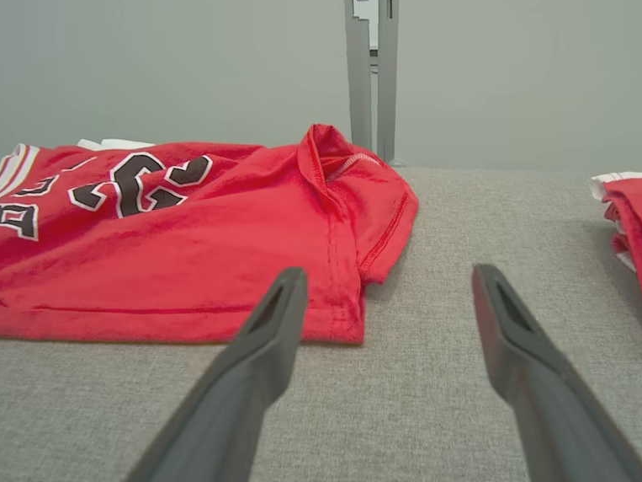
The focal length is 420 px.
Let me know the depth of the spot at column 112, row 171. I'd say 343 mm.
For this image, is the camera closer to the spot at column 358, row 281 or not, when compared with the spot at column 498, row 461? Return a boolean. False
Identify whichever of the spot at column 258, row 274 and the spot at column 103, row 190 lies farther from the camera. The spot at column 103, row 190, by depth.
Report the depth value at the spot at column 575, row 271. It's roughly 257 mm from the lens.
What depth does the camera see the spot at column 62, row 372 at? 226 mm or so.
How far is the spot at column 498, row 461 from the spot at column 358, row 281? Looks like 110 mm.
